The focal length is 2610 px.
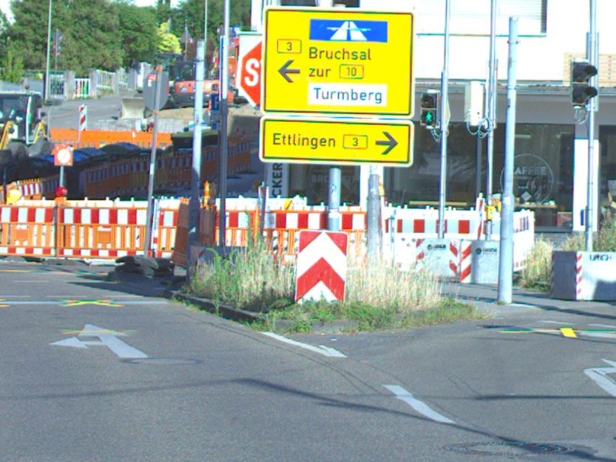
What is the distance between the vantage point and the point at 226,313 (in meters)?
29.6

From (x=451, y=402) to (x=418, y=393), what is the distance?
19.4 inches

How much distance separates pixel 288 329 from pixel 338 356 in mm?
4105

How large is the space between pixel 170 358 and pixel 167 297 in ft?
33.7

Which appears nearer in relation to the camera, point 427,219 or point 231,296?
point 231,296

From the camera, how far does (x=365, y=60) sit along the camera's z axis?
29.1 m

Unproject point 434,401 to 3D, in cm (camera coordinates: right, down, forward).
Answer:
(89, 120, 1843)

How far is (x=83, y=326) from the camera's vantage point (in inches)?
1031

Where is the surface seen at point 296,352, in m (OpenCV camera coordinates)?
(-0.10, 1.06, 23.09)

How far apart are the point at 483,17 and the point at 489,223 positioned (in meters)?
5.70

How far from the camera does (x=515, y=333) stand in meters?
26.1

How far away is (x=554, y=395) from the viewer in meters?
19.3

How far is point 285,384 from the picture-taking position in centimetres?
1973

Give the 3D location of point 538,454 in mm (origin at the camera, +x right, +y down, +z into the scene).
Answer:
(1320, 1267, 14882)

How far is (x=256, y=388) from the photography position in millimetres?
19294

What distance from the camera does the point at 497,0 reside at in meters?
49.5

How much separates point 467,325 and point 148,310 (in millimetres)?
4149

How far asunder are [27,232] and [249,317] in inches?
752

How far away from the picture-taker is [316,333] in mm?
26015
